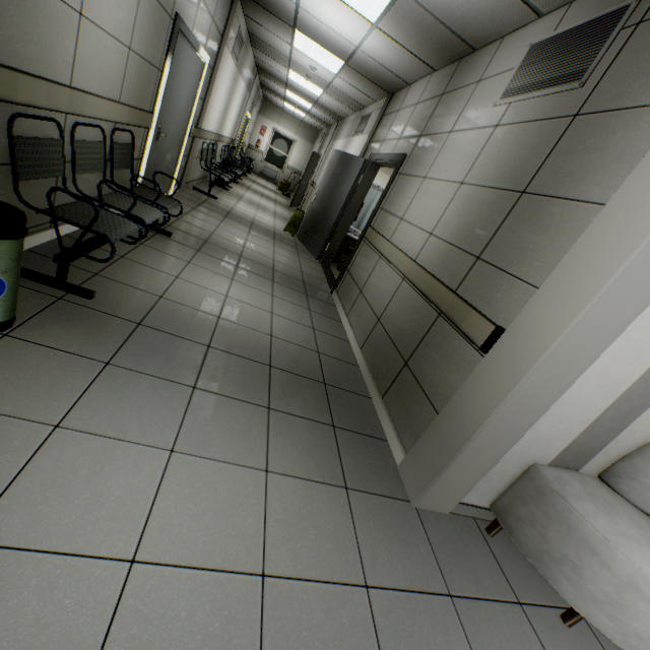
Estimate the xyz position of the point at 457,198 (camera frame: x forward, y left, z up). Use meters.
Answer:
(2.86, -1.16, 1.11)

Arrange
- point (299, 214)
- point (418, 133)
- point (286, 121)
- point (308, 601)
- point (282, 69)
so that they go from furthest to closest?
point (286, 121)
point (282, 69)
point (299, 214)
point (418, 133)
point (308, 601)

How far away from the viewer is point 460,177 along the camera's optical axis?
293cm

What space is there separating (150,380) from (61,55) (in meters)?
2.20

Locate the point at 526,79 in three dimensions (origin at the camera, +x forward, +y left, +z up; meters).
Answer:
(2.54, -1.58, 1.92)

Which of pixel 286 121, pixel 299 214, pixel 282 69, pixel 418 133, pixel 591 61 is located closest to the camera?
pixel 591 61

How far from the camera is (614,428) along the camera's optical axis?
1.99 metres

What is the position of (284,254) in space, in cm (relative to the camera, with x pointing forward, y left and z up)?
(591, 73, 128)

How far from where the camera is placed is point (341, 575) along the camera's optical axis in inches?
58.4

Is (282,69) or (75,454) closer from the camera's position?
(75,454)

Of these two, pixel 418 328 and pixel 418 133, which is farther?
pixel 418 133

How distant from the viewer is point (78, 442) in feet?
4.75

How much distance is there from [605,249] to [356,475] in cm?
179

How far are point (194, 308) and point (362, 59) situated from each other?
5.10 meters

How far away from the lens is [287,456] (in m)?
1.93

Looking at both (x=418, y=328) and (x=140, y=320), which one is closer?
(x=140, y=320)

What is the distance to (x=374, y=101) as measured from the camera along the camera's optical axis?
276 inches

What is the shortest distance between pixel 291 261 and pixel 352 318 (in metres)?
2.17

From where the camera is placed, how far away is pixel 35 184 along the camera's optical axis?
2.33m

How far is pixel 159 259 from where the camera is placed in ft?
11.1

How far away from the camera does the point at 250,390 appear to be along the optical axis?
7.47 feet

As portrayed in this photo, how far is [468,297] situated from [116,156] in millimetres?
3497

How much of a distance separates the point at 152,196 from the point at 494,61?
3.68m
